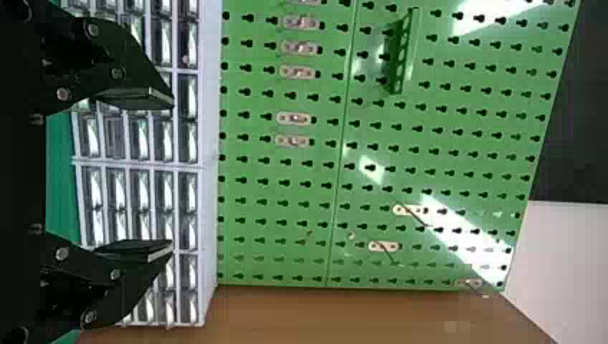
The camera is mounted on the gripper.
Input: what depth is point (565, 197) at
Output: 96.9 cm.
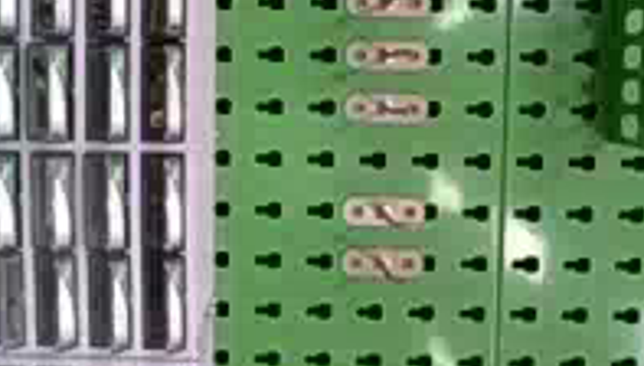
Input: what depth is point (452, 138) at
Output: 75.7 cm.
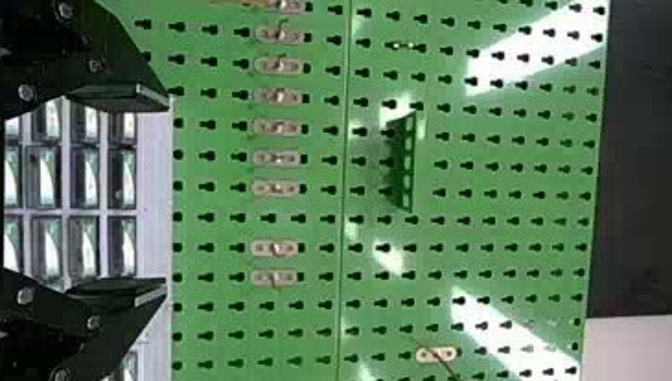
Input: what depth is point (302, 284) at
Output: 74.6 cm.
